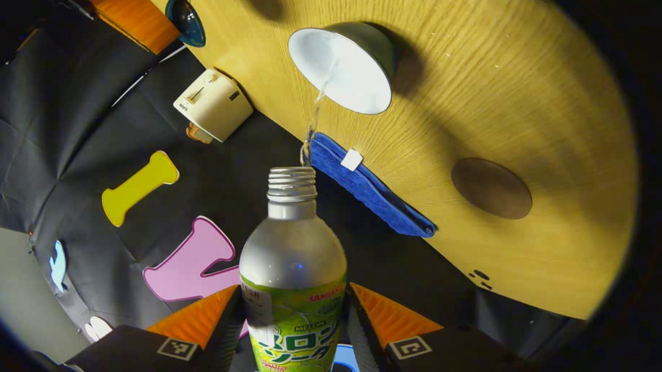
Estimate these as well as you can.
Check: the spot at pixel [463, 108] nearer than 0.3 m to camera?
Answer:
yes
Determine whether the spot at pixel [379, 344] is positioned farther from the camera than the spot at pixel [338, 207].
Answer:
no
What's the length of the vector from the spot at pixel [220, 280] to the spot at pixel [338, 207]?
Answer:
approximately 0.358 m
Checking: how far is the spot at pixel [392, 320] from my camera right now?
Answer:
approximately 0.095 m
What's the distance to the spot at pixel [188, 272] from the camera position?
Answer:
approximately 0.469 m
What's the depth of the spot at pixel [377, 238] in this frame?
Answer:
approximately 0.540 m
